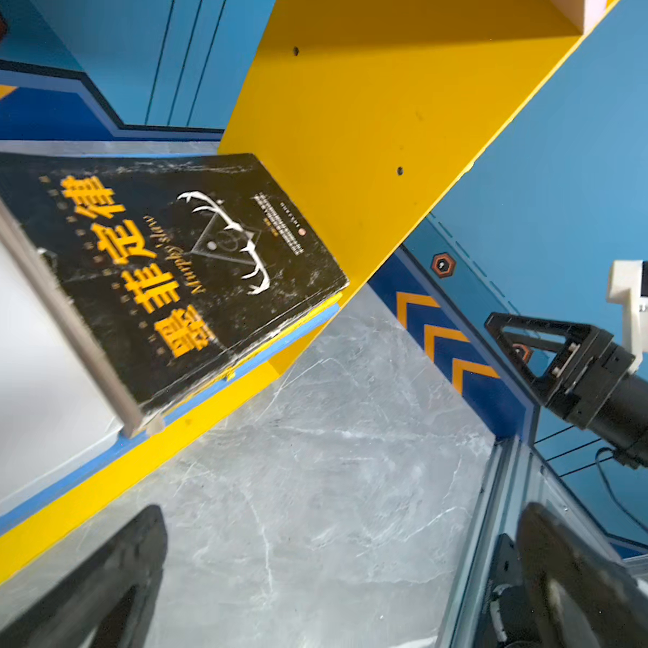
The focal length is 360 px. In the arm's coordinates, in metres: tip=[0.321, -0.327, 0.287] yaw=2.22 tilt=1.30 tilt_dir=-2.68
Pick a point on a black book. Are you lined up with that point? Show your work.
Black book: pixel (175, 262)
Where the gripper would land if it went straight down: (127, 640)
Offset right in the image ~ -0.065 m, after correcting for the viewing angle (in raw pixels, the point is right of the landing spot)
Offset up in the image ~ 0.154 m
Image right, in the arm's axes = (cos(yaw), sin(yaw)) = (cos(2.22), sin(2.22)) = (-0.605, 0.797)
Image up, in the arm's axes = (-sin(yaw), cos(yaw)) = (-0.797, -0.605)
Move = offset right * image right + offset up * image up = -0.065 * (-0.605, 0.797) + 0.154 * (-0.797, -0.605) = (-0.083, -0.145) m
Target = tip + move = (0.321, -0.327) + (-0.083, -0.145) = (0.238, -0.472) m
Length of the move = sqrt((-0.083)**2 + (-0.145)**2) = 0.167 m
Lined up (within 0.02 m)? 0.167 >= 0.02, so no
